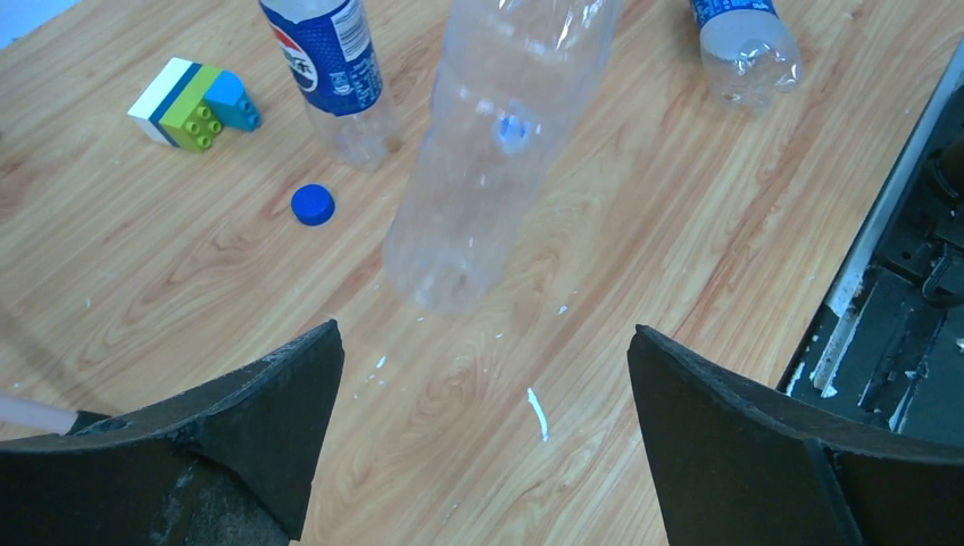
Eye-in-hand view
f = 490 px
fingertips to the left of the bottle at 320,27?

Nope.

Relative to the photo, should the bottle be pushed down or up so it arrives at the blue cap at 313,201?

Down.

Would moving the gripper ahead by 8cm leave its fingertips short of the blue cap at 313,201?

Yep.

which way from the gripper is the blue cap at 313,201 in the image, left or right?

Left.

